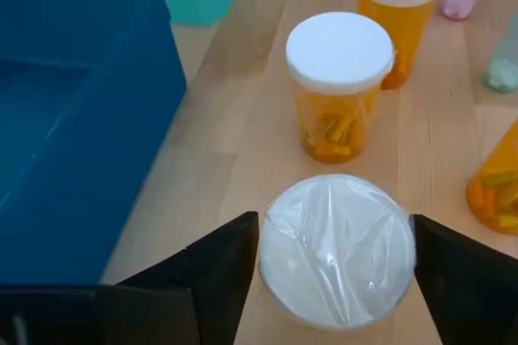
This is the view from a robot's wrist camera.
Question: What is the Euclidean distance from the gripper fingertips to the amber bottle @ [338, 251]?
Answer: approx. 1.9 centimetres

